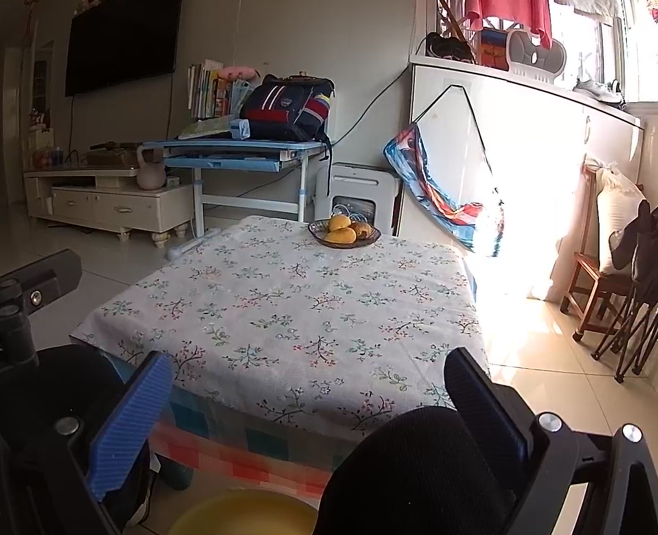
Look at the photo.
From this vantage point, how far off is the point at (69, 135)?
1.93 m

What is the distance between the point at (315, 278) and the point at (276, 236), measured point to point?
0.20 m

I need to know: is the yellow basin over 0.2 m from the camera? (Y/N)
Y

